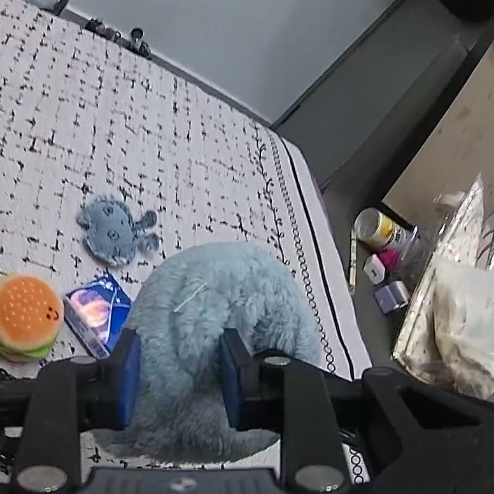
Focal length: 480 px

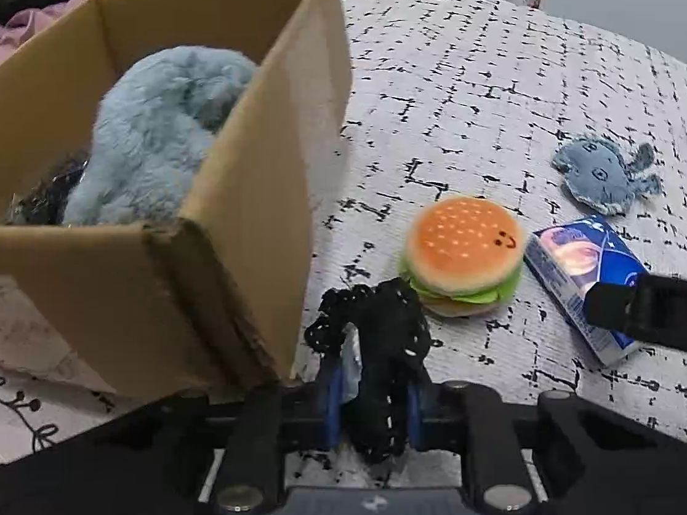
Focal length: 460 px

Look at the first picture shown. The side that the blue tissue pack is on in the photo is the left.
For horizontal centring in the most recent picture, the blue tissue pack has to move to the left.
